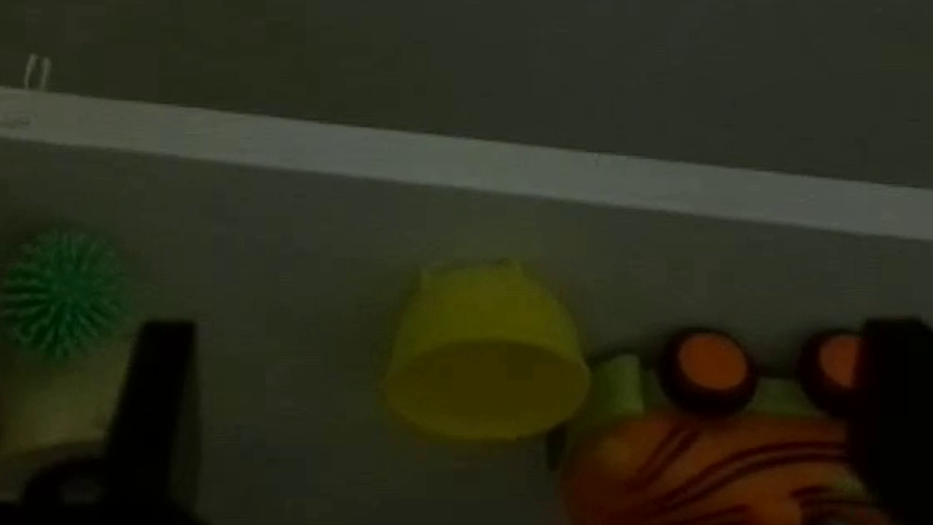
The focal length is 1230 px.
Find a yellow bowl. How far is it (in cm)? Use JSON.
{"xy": [490, 363], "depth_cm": 34.8}
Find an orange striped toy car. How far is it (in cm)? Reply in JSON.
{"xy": [661, 485], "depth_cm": 36.7}
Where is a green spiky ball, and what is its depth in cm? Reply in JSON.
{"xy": [62, 290], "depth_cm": 34.9}
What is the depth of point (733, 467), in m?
0.365
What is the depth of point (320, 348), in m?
0.399
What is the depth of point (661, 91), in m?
0.689
